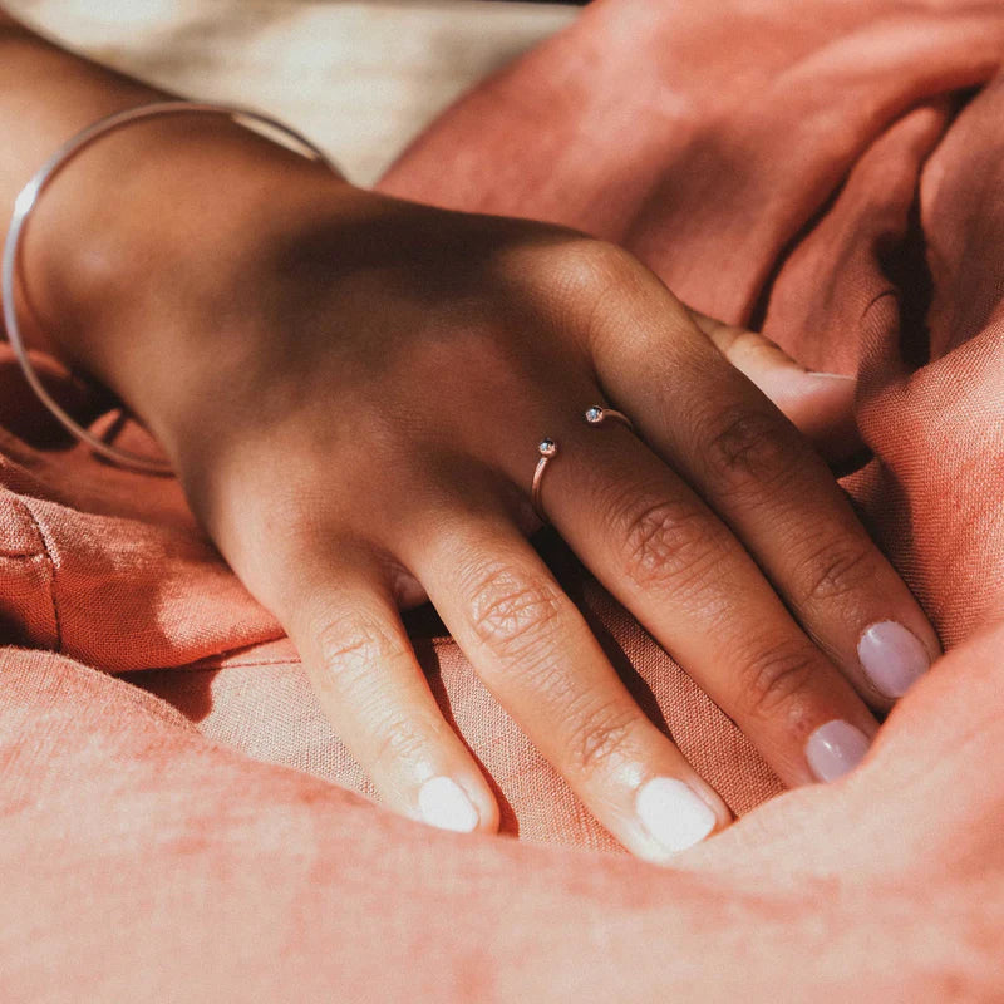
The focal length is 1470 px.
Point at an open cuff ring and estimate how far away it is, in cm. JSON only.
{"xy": [551, 451], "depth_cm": 22.8}
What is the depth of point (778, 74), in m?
0.296
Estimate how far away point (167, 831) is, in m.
0.174
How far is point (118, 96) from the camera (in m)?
0.321
